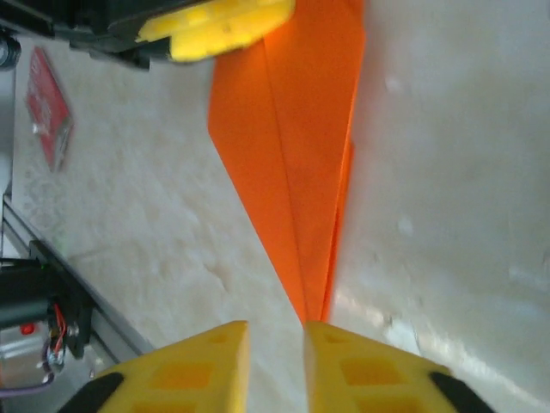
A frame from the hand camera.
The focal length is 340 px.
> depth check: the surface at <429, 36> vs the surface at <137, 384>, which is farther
surface at <429, 36>
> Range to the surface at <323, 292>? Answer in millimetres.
153
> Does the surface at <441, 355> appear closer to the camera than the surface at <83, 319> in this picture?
Yes
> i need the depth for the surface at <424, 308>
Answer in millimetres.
125
